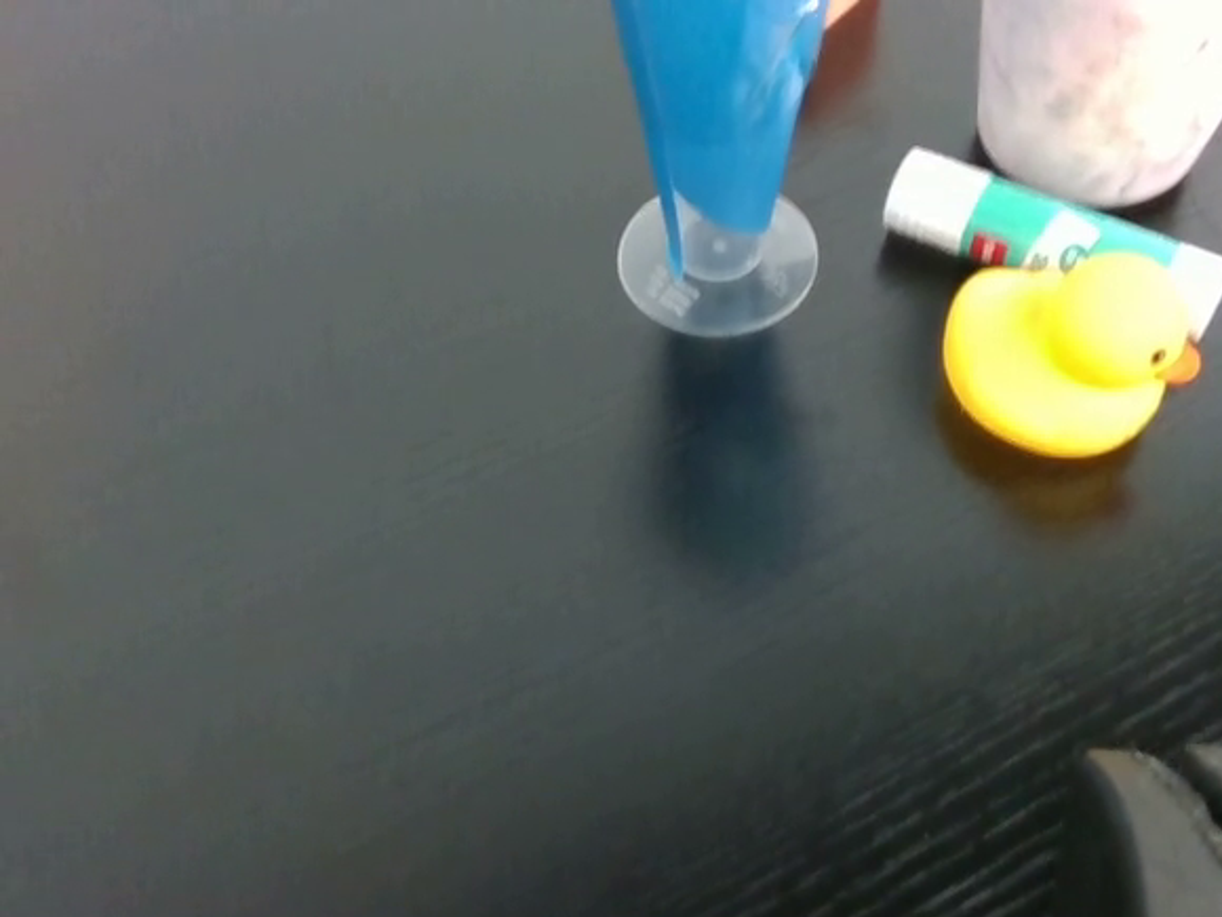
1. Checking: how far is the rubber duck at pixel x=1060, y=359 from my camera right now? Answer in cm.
28 cm from the camera.
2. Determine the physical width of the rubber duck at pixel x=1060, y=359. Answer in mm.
I'd say 51 mm.
